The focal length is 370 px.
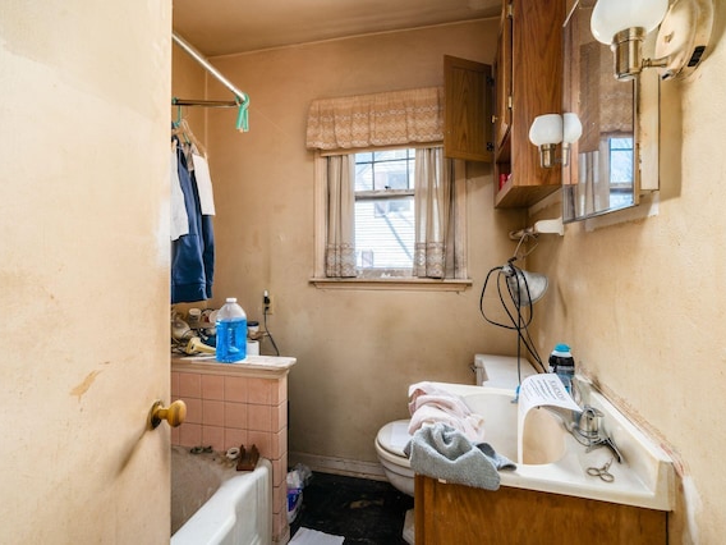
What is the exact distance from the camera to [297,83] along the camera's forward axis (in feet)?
7.76

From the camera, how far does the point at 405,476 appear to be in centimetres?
163

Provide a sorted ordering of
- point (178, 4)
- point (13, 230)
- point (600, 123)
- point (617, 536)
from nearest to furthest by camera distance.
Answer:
1. point (13, 230)
2. point (617, 536)
3. point (600, 123)
4. point (178, 4)

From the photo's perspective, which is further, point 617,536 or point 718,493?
point 617,536

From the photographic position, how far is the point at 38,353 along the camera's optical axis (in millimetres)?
486

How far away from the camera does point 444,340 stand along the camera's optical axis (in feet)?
7.06

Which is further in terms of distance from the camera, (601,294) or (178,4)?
(178,4)

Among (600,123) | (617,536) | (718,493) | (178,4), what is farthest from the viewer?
(178,4)

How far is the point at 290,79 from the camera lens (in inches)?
93.5

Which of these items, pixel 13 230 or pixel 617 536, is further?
pixel 617 536

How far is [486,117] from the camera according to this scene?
6.36 feet

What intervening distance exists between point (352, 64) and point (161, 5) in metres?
1.75

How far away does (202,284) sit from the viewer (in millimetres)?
1672

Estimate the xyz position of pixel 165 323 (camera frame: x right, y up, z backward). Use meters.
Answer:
(-0.40, -0.10, -0.75)

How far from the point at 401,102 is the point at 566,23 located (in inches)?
43.6

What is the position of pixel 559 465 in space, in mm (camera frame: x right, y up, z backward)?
(438, -429, -819)

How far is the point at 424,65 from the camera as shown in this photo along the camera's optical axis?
2.17m

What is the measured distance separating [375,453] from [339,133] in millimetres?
1940

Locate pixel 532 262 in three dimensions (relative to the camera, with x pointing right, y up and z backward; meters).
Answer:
(0.90, 0.05, -1.96)

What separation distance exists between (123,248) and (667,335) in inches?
40.8

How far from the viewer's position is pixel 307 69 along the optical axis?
92.4 inches

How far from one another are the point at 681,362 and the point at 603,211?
410 mm

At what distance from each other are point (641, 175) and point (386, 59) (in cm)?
185
